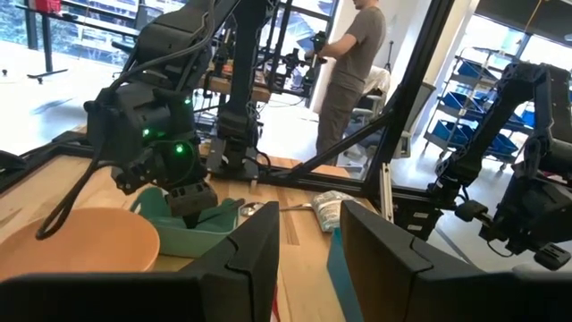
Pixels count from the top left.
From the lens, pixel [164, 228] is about 0.39m away.
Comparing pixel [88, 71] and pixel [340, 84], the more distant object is pixel [88, 71].
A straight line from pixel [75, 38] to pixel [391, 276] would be 4.67m long.
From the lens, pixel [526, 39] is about 3.90m away.
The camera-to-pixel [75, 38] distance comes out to 3.56m.
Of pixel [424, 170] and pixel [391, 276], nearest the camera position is pixel [391, 276].
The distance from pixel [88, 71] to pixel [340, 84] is 3.51m.
